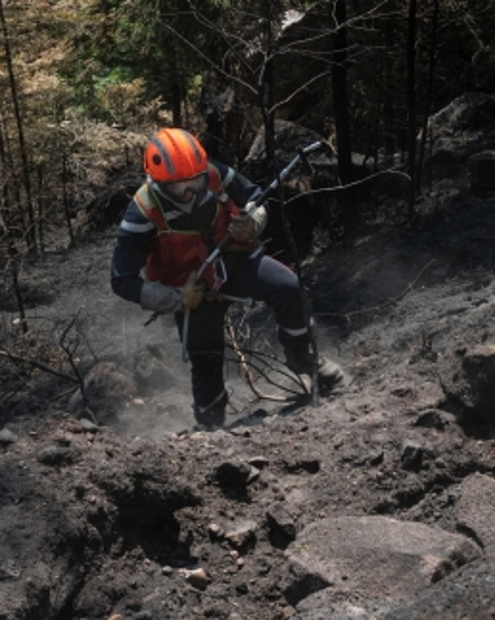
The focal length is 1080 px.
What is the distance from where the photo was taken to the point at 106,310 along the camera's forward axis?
13.2m

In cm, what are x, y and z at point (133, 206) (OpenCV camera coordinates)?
(-81, -73, 787)

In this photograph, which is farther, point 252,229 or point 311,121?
point 311,121

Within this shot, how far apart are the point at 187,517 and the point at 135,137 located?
1079cm

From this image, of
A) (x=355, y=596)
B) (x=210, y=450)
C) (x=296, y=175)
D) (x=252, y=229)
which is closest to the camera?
(x=355, y=596)

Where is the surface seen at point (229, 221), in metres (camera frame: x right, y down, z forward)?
(-0.13, -0.65, 8.17)

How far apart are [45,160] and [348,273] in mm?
5656

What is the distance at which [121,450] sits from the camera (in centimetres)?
589

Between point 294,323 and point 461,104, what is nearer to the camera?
point 294,323

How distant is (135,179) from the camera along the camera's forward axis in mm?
17339

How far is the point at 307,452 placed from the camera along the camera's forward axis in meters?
6.24

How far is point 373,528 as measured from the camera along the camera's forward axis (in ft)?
17.0

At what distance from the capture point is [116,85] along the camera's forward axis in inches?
741

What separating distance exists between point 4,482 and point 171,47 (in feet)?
34.3

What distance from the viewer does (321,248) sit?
13.8 m

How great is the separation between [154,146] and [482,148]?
27.3ft

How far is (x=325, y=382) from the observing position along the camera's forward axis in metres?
8.53

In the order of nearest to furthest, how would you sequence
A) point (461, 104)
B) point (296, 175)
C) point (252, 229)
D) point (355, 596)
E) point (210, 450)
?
point (355, 596) < point (210, 450) < point (252, 229) < point (296, 175) < point (461, 104)

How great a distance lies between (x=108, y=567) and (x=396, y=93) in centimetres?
1067

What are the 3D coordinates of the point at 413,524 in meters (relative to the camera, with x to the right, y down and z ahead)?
(0.82, 1.06, 5.21)

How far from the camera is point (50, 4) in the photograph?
545 inches

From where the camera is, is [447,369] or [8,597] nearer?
[8,597]

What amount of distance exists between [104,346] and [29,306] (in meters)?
2.91
